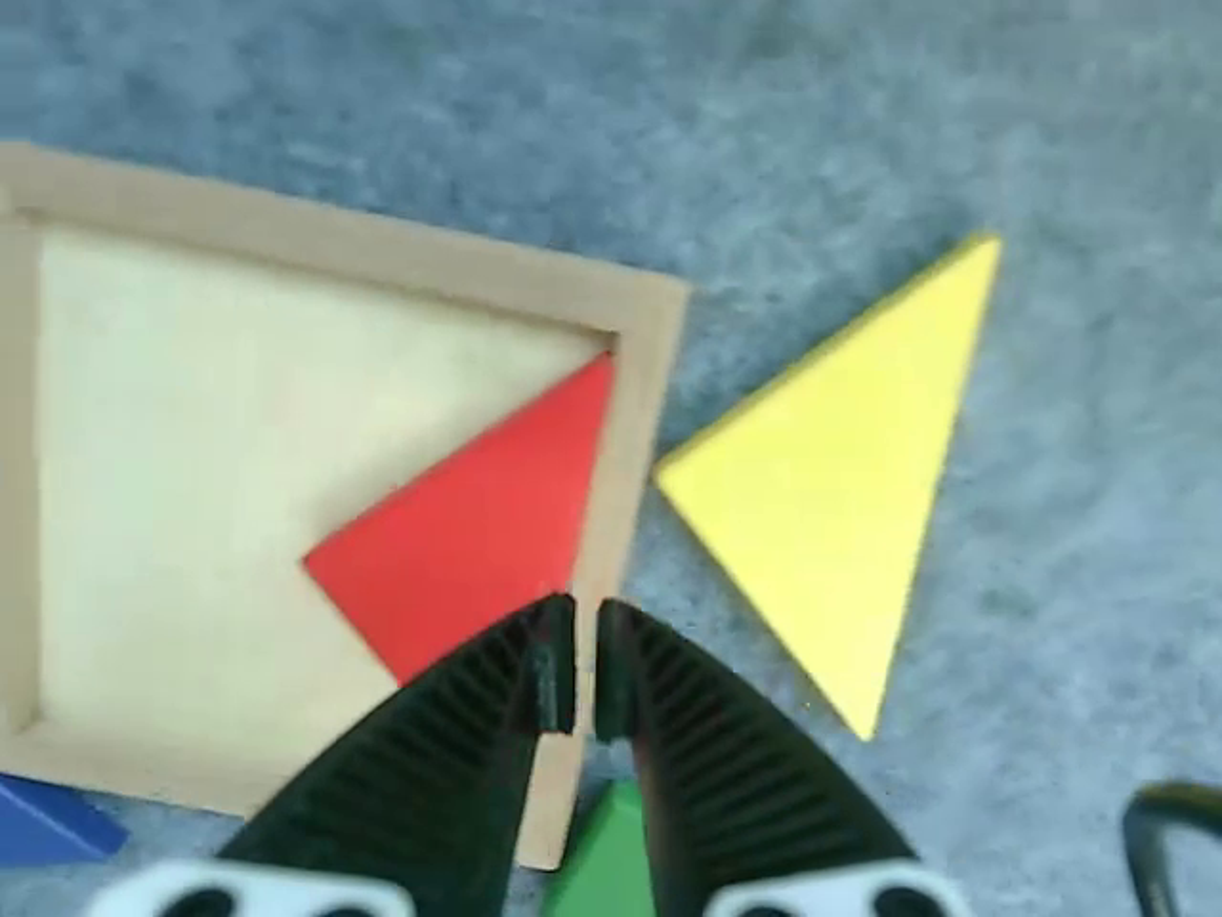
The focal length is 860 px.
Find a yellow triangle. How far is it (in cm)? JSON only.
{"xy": [841, 509], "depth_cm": 15.0}
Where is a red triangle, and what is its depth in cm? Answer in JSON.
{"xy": [468, 537], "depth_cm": 15.2}
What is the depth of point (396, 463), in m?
0.156
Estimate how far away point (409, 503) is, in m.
0.151
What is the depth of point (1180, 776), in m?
0.171
